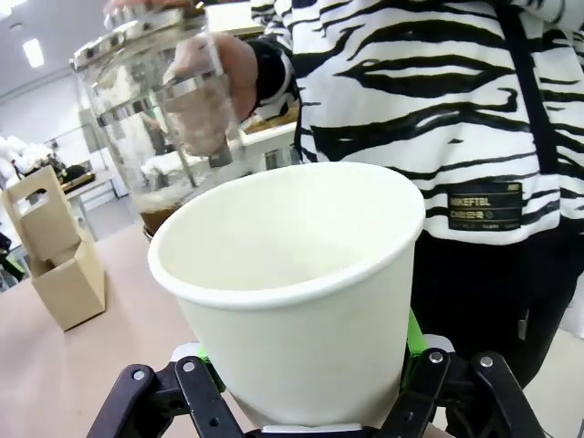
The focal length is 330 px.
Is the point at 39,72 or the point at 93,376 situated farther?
the point at 39,72

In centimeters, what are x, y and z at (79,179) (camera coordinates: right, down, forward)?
(-135.5, -29.7, 180.5)

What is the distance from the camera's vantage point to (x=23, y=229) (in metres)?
0.395

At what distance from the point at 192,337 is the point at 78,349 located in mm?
176

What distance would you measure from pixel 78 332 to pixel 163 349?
17.2 centimetres

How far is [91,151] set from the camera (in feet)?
17.585

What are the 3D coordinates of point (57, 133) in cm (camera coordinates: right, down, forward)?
(-429.6, -169.0, 484.9)

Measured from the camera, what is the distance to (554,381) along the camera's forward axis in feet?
2.838

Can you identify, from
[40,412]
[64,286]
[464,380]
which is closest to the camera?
[464,380]

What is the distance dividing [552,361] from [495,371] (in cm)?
139.5

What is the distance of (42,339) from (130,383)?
463 millimetres

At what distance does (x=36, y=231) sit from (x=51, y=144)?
612.0 cm

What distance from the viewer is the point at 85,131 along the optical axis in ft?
17.057

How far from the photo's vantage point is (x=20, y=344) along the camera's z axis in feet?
1.240

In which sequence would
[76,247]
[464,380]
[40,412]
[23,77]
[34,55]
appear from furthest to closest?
[23,77], [34,55], [76,247], [40,412], [464,380]

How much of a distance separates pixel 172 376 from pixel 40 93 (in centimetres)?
676.2

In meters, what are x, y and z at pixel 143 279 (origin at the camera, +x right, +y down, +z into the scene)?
(-0.237, 0.086, 0.490)

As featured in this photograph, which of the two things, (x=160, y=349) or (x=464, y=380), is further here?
(x=160, y=349)

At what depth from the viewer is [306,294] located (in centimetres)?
6.3

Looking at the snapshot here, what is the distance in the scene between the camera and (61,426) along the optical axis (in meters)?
0.233

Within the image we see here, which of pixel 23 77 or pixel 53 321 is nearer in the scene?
pixel 53 321

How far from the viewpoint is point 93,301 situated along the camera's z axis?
413 millimetres

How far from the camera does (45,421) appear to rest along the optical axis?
9.41 inches
